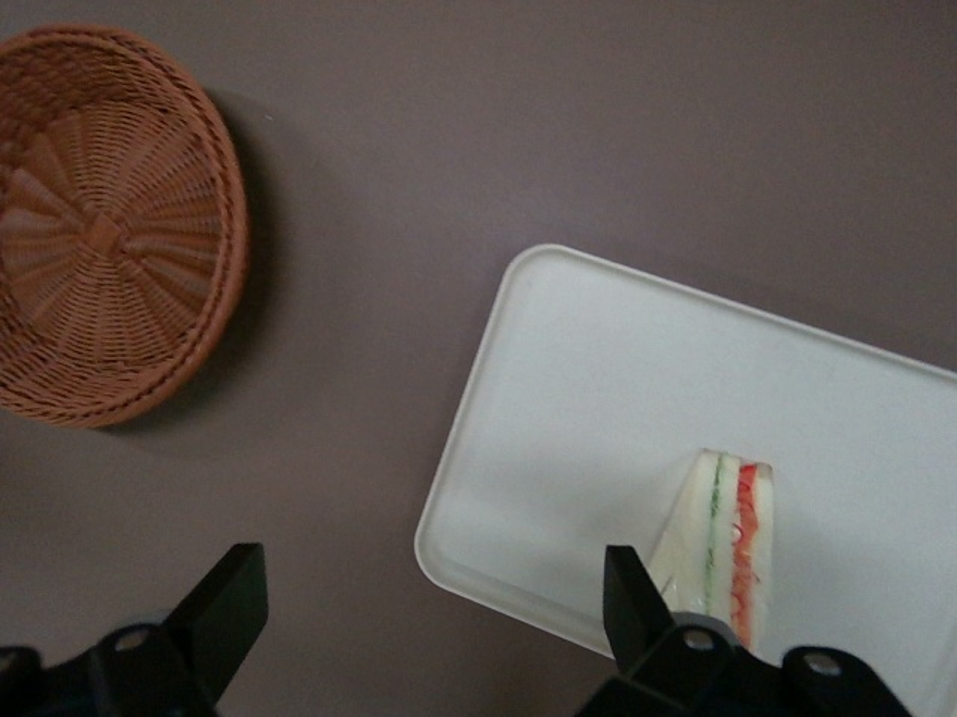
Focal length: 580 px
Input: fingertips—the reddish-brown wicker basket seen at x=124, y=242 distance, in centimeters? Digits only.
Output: 43.3
